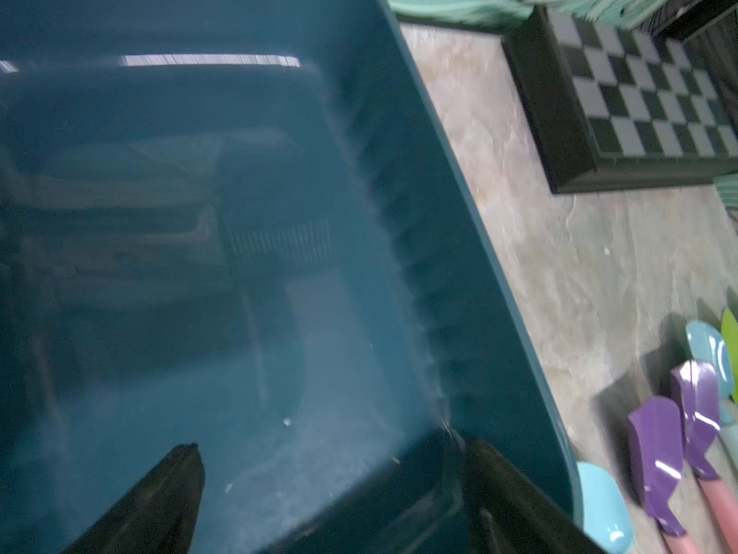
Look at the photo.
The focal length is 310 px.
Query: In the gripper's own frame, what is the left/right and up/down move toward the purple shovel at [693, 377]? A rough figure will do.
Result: Right 0.35 m and down 0.13 m.
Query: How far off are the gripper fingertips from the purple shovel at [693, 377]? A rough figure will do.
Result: 0.41 m.
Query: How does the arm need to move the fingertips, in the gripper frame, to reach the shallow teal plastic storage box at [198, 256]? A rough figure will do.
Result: Left 0.08 m, up 0.02 m and forward 0.11 m.
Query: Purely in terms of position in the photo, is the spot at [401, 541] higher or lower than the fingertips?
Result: Lower.
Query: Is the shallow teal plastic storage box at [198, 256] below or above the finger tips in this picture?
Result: Above.
